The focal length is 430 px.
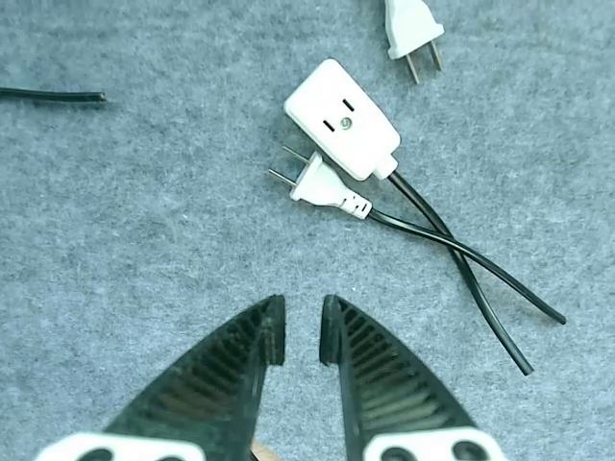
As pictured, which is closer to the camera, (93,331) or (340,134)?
(340,134)

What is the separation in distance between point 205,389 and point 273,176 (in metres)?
0.14

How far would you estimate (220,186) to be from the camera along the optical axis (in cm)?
21.0

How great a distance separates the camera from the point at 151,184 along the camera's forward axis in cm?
20.7

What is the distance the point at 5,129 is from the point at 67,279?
0.08 meters

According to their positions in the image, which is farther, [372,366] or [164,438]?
[372,366]

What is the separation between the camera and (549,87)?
0.695 ft

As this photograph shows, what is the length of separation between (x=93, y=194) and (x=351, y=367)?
0.17 m

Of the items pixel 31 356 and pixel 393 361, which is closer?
pixel 393 361

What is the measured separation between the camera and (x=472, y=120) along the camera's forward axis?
0.698 feet

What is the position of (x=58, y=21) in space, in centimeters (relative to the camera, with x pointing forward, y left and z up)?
(18.8, 11.3, 9.1)

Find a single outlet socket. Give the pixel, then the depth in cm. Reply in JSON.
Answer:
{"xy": [341, 119], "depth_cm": 18.9}

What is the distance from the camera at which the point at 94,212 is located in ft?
0.69

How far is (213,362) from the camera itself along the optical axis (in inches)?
3.85

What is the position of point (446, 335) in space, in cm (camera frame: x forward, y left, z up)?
(24.1, -7.1, -5.8)

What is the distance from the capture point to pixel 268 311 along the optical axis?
0.396 ft

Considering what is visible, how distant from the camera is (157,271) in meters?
0.22

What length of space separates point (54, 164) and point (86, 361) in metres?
0.10
